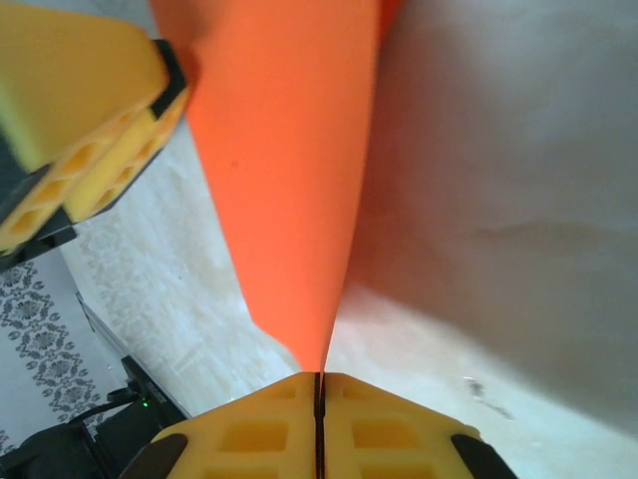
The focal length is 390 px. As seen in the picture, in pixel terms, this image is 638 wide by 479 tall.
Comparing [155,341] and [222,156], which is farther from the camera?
[155,341]

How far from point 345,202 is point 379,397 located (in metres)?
0.048

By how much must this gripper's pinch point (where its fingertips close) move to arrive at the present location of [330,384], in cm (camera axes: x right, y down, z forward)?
(0.2, -0.6, -1.2)

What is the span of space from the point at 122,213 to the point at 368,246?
21.8 centimetres

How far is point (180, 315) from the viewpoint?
0.260 metres

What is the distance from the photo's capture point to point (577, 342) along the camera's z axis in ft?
0.248

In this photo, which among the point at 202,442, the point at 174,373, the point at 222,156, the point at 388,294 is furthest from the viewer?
the point at 174,373

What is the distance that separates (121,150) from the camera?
0.118 meters

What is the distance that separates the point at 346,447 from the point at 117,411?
45.0 centimetres

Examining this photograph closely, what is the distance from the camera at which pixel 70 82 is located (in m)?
0.082

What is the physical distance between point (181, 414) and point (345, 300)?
35.4cm

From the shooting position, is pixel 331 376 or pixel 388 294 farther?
pixel 388 294

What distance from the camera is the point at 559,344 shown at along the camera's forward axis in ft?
0.257

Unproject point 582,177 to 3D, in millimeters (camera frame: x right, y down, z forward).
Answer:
(43, -11, 64)

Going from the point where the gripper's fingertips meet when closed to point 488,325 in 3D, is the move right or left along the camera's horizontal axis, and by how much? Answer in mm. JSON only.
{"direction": "right", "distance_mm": 38}

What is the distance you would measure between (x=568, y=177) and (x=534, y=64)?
0.063ft

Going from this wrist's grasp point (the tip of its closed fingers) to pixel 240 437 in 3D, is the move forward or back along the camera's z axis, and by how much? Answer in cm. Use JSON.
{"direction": "back", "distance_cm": 2.2}

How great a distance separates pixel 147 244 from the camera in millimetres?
252

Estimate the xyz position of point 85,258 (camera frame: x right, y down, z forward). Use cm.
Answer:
(-26.9, 1.7, 44.7)

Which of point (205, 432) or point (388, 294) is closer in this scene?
point (205, 432)

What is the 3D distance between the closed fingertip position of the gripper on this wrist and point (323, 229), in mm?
43

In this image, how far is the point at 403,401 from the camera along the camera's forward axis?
74mm

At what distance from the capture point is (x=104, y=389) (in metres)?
0.709

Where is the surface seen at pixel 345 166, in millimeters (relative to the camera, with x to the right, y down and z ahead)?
(6, -19, 96)

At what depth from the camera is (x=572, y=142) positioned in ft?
0.207

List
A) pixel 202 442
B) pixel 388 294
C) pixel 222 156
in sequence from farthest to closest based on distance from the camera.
1. pixel 222 156
2. pixel 388 294
3. pixel 202 442

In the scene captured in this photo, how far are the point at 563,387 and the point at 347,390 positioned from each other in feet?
0.150
